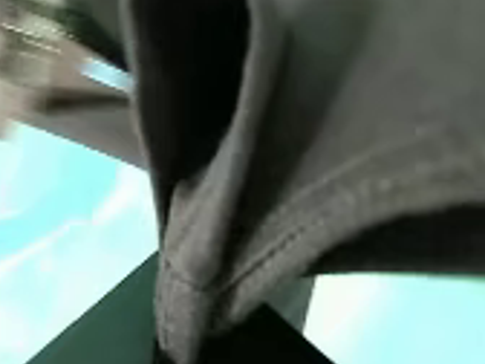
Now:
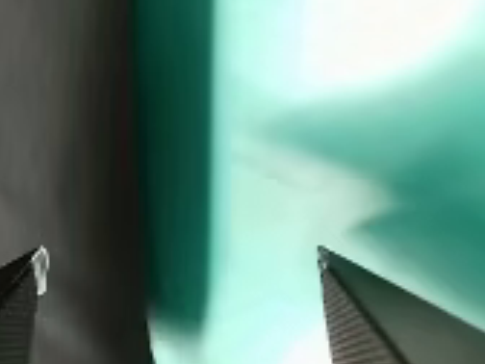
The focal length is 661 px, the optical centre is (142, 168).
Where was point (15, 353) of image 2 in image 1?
on the gripper
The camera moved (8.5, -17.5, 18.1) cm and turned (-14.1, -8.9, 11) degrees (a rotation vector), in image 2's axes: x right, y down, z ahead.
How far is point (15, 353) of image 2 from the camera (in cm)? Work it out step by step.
Same point in image 1: it moves with the camera, so can't triangulate
Depth ≈ 14.7 cm
